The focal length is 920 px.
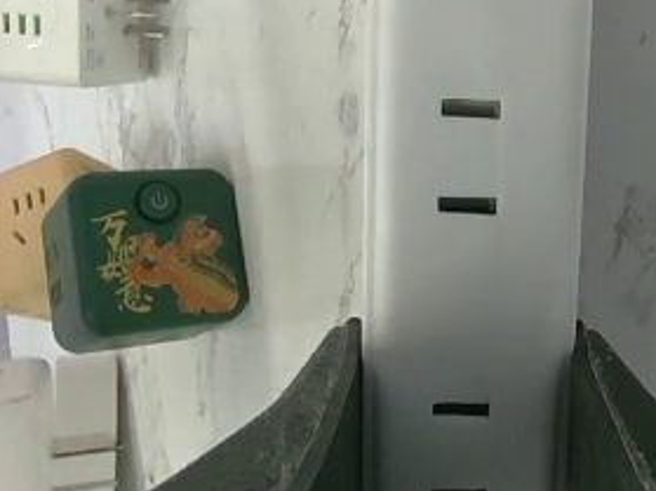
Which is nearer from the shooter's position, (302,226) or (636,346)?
(636,346)

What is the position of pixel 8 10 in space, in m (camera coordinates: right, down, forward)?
(-0.122, -0.091, 0.377)

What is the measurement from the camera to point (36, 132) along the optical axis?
2.206ft

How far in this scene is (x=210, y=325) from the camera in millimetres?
338

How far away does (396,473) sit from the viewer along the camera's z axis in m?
0.130

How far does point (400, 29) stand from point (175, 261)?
222 mm

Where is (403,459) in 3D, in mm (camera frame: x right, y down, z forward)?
(11, 30, 129)

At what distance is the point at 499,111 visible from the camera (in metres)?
0.120

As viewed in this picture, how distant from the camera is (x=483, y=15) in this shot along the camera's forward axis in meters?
0.117

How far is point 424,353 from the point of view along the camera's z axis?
0.127 m

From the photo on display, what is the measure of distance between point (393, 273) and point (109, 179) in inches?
8.70

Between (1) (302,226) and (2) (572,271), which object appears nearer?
(2) (572,271)

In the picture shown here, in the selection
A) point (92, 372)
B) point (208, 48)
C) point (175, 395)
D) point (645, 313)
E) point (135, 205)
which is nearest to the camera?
point (645, 313)

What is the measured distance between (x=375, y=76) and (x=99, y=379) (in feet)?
1.366

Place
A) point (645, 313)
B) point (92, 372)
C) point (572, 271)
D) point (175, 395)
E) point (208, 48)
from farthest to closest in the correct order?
point (92, 372)
point (175, 395)
point (208, 48)
point (645, 313)
point (572, 271)

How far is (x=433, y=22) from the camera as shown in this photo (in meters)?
0.118

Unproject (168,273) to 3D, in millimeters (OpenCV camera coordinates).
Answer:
(-53, 9, 329)

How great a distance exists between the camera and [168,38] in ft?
1.319

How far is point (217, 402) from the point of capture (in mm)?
379

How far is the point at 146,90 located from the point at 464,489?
1.109ft

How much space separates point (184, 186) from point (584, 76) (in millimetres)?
230

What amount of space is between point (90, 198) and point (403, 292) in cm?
22.2

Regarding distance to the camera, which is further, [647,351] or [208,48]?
[208,48]
